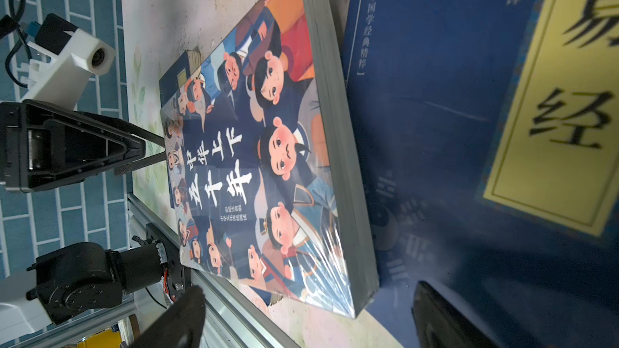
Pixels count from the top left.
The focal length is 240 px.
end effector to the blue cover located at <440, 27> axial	5.1 centimeters
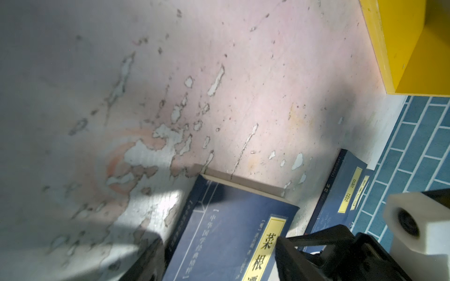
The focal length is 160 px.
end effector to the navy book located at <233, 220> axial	1.7 centimeters
